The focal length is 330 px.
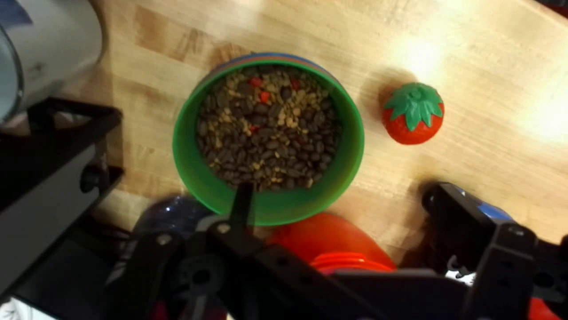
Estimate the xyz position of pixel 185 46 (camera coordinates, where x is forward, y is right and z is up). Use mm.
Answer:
(228, -70, 80)

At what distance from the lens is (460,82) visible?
252mm

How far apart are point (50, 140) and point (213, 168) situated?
0.358 ft

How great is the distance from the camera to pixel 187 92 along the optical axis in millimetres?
245

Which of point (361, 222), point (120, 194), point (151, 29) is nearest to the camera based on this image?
point (151, 29)

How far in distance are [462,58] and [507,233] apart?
0.172 meters

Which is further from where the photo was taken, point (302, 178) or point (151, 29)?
point (302, 178)

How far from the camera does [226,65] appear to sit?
0.216 meters

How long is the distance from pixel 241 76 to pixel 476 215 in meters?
0.169

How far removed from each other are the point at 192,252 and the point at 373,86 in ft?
0.635

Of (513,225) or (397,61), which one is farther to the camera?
(397,61)

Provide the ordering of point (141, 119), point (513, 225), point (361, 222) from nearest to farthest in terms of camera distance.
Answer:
point (513, 225) → point (141, 119) → point (361, 222)

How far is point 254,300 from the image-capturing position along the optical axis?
95mm

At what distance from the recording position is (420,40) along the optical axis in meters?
0.234

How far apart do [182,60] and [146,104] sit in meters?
0.046

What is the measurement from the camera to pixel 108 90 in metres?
0.241

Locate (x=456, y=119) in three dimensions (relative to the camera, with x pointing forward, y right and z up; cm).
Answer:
(26.8, 14.1, 3.4)

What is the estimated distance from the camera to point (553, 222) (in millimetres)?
330

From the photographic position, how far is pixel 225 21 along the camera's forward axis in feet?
0.725

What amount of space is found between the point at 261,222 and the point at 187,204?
0.076 m

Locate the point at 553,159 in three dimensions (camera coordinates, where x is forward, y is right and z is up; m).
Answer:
(0.292, 0.240, 0.002)

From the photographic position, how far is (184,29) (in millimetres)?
222

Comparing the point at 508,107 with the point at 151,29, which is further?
the point at 508,107
